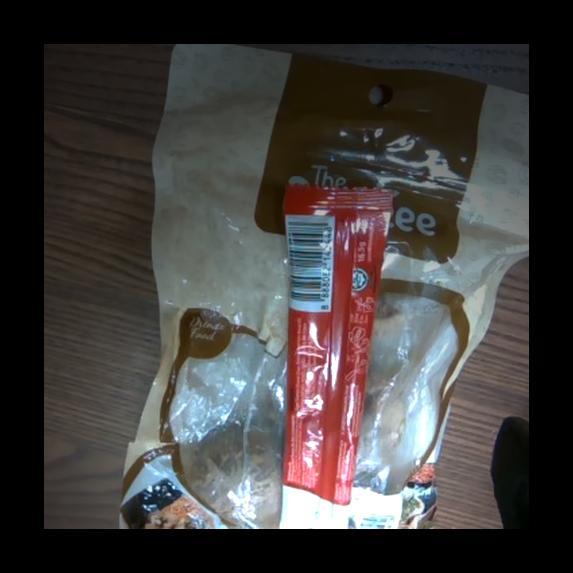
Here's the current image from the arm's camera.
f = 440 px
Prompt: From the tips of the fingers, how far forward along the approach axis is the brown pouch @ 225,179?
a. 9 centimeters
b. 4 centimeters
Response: a

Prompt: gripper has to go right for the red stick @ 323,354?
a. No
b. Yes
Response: b

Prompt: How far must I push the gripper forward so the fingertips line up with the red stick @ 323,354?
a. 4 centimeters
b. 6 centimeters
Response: b

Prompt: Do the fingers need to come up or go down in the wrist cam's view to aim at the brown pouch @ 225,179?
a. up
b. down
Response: a

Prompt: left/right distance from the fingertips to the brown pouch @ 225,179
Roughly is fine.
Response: 1 centimeter to the left.

